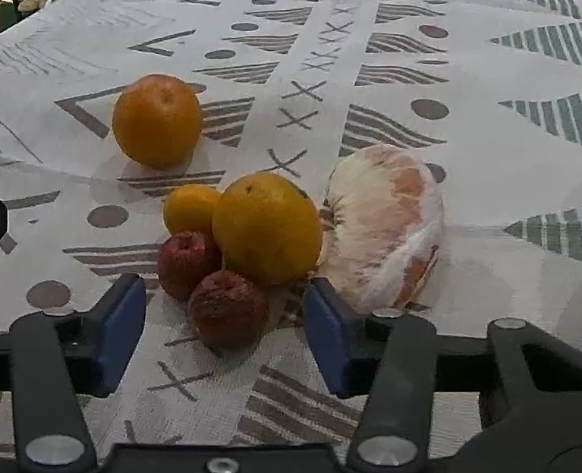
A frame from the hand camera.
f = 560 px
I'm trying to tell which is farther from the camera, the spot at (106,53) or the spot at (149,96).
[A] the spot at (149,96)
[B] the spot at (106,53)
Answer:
B
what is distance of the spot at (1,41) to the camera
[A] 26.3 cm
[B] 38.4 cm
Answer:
B
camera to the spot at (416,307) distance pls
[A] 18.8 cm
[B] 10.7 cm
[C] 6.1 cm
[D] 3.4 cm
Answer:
A
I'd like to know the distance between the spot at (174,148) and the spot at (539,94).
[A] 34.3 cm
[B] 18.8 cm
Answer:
B
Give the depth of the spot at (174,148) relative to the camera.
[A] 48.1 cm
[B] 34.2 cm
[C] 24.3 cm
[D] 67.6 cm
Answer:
C
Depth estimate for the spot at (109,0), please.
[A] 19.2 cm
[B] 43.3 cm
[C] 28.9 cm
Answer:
B
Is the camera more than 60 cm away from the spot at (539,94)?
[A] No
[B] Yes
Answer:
A
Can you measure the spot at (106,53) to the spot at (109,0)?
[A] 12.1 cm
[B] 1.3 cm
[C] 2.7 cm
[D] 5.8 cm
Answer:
A
